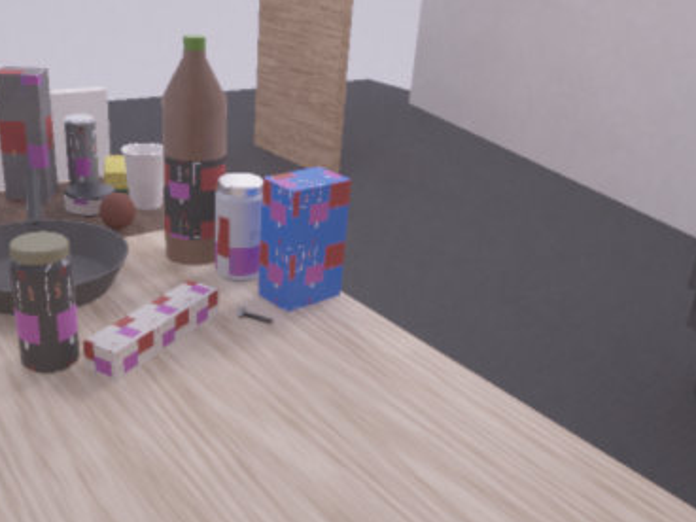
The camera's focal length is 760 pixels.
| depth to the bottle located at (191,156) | 1017mm |
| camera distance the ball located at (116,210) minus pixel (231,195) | 159mm |
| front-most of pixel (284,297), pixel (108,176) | pixel (284,297) |
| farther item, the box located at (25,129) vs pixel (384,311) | pixel (384,311) |
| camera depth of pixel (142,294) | 983mm |
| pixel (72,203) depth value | 1210mm |
